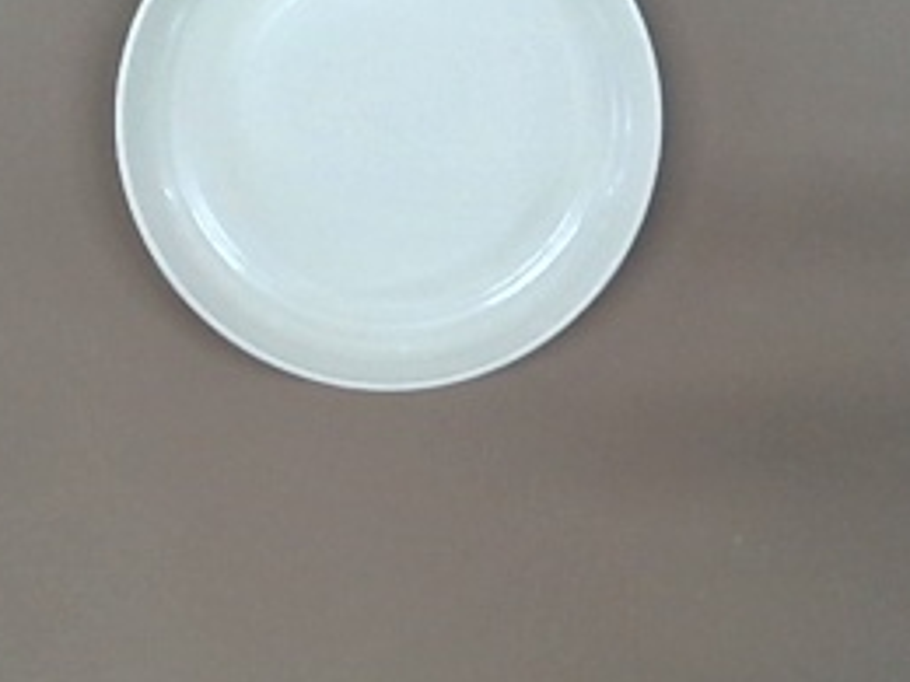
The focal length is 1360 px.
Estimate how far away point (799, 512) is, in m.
0.560
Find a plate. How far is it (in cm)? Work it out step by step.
Position in the image: (390, 78)
Edge pixels: (117, 120), (659, 120)
Size in the image = 659 - 117 = 542 px
True size ≈ 19.8 cm
Distance from the camera = focal length · true size / size in the image = 1360 · 19.8 / 542 = 49.7 cm
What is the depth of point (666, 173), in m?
0.521
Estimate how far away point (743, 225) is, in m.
0.527
